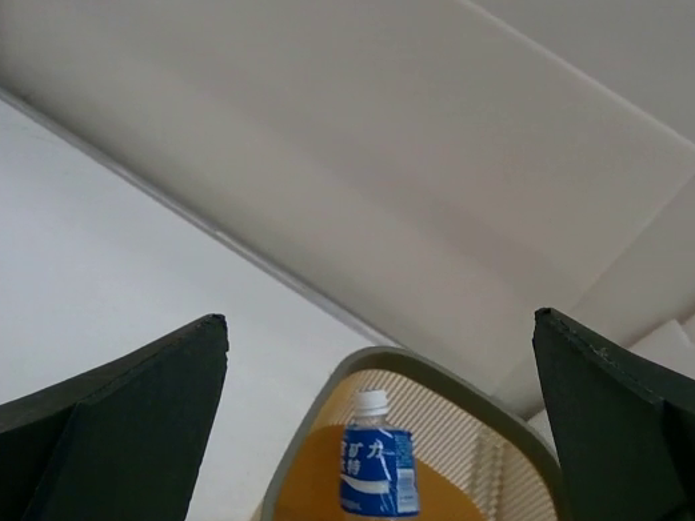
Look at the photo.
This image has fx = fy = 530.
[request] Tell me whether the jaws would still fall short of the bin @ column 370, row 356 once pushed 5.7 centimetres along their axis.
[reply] Yes
